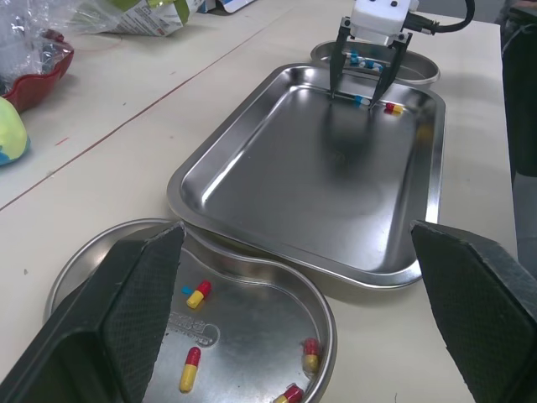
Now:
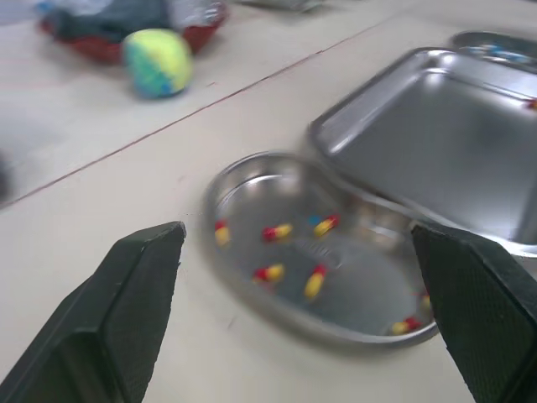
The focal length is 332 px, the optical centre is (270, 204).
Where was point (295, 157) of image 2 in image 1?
[156, 222]
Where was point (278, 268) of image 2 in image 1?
hidden
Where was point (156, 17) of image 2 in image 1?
out of view
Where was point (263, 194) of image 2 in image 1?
hidden
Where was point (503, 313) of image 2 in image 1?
on the gripper
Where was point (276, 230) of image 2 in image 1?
hidden
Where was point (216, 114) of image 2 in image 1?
[68, 179]
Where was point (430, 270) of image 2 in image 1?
on the gripper
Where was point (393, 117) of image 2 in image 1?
[265, 146]
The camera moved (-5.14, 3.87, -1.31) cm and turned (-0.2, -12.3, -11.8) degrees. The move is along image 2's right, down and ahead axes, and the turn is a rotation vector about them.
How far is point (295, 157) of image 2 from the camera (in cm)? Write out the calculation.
In image 1: (156, 222)
Lens distortion: small
With the camera's turn undone = (156, 222) rotated by (0.2, 12.3, 11.8) degrees = (230, 205)
Parallax in x = 230 - 295 = -65 px
Pixels from centre = 230 - 270 = -40 px
Depth = (focal length * move right - pixels from centre * move ahead) / parallax = (332 * (-5.14) - (-40) * (-1.31)) / (-65) = (-1706.48 - 52.4) / (-65) = -1758.88 / (-65) = 27.1 cm
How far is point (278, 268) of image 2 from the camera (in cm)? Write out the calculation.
In image 1: hidden, so can't triangulate
Estimated depth ≈ 21.8 cm
